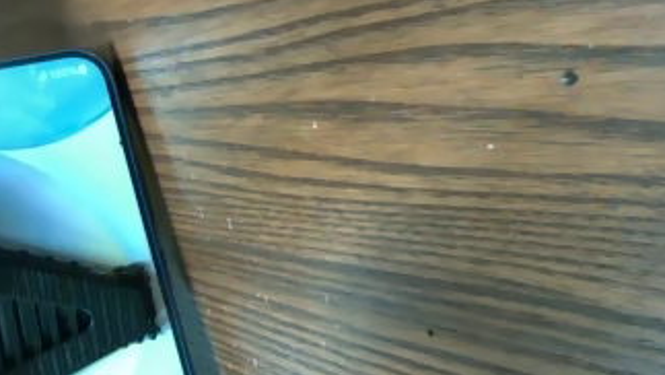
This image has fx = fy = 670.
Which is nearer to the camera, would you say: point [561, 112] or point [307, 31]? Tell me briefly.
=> point [561, 112]
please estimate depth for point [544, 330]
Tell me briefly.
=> 107 mm, roughly.
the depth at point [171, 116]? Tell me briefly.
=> 173 mm, roughly.
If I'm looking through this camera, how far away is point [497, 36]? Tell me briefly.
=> 96 mm, roughly.
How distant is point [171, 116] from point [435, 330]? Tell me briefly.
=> Just about 88 mm.
